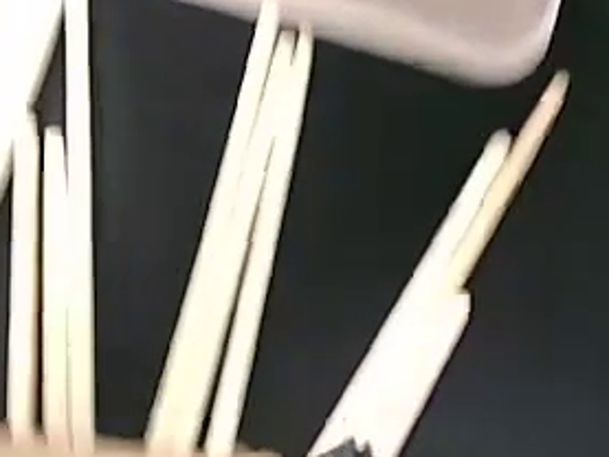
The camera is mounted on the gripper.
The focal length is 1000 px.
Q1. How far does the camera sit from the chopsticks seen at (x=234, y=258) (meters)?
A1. about 0.270 meters

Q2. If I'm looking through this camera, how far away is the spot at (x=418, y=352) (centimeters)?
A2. about 26.0 centimeters

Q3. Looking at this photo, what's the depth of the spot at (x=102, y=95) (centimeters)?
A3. about 28.7 centimeters

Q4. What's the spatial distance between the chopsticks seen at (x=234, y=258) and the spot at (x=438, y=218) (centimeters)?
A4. about 5.6 centimeters

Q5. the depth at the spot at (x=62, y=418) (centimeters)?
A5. about 25.8 centimeters

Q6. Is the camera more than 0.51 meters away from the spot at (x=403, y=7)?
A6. no

